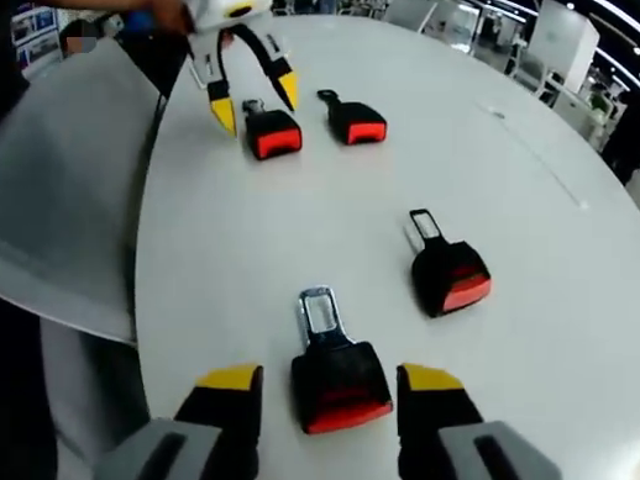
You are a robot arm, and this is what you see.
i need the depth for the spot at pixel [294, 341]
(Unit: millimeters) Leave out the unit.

155

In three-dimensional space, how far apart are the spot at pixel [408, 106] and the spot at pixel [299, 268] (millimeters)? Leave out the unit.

321

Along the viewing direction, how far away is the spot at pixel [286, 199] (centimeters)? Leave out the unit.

22

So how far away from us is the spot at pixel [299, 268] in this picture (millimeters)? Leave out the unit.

186

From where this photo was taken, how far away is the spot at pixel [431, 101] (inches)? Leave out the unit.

15

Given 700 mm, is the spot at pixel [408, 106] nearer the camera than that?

Yes.

